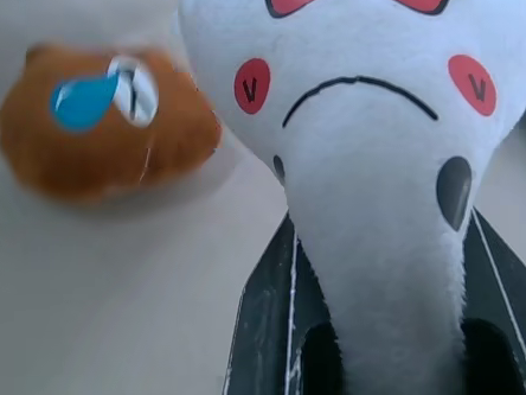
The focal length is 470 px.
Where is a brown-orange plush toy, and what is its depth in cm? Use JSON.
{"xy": [98, 123], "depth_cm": 20.0}
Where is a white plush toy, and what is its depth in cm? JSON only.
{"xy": [372, 63], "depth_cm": 6.9}
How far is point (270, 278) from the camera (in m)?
0.06
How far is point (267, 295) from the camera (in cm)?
6.1
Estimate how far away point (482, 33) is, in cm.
8.2
